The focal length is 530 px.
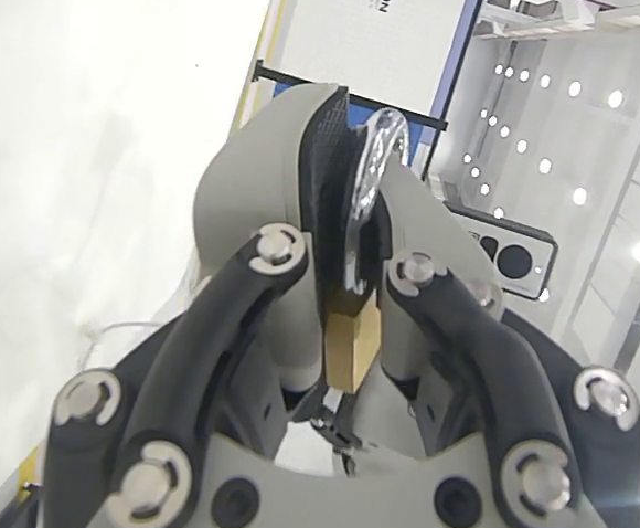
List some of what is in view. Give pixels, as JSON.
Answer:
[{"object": "lock", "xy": [348, 339]}]

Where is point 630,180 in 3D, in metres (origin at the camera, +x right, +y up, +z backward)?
(6.088, 1.537, -9.784)

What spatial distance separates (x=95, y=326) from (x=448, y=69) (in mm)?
2788

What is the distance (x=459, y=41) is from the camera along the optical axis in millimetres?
2732

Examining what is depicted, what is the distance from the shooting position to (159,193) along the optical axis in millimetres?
438

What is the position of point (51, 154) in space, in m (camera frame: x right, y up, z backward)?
(-0.131, 0.052, -0.258)

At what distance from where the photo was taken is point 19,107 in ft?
0.71

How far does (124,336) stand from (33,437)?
12.3 cm

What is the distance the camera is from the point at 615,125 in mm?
9769

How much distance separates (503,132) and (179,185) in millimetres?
11787

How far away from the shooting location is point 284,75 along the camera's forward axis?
3045 mm

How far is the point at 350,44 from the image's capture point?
9.435 feet

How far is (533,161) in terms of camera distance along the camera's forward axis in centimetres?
1098.6

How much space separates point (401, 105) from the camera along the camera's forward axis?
2964 mm

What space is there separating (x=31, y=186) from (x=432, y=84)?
2.90 metres
